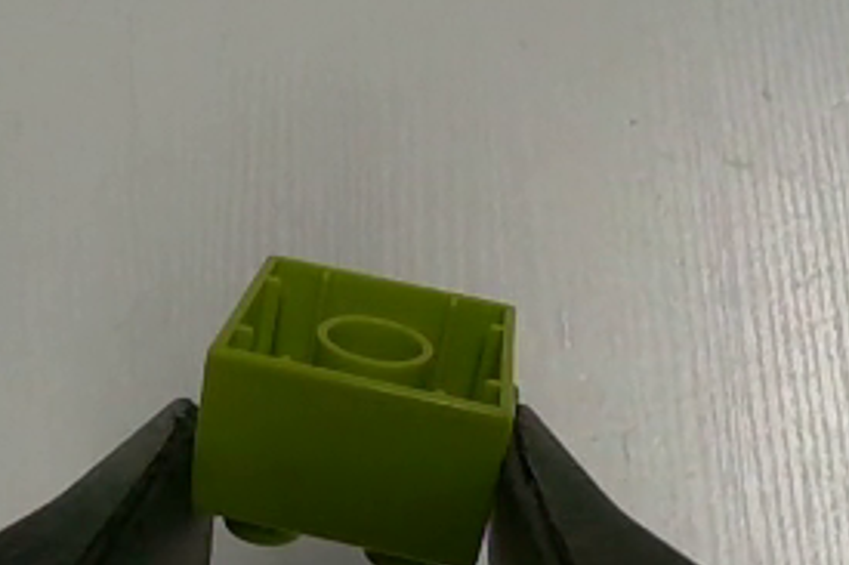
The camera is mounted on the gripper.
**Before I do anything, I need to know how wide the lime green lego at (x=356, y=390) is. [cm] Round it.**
~3 centimetres

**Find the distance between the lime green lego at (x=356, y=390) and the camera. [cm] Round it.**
~12 centimetres

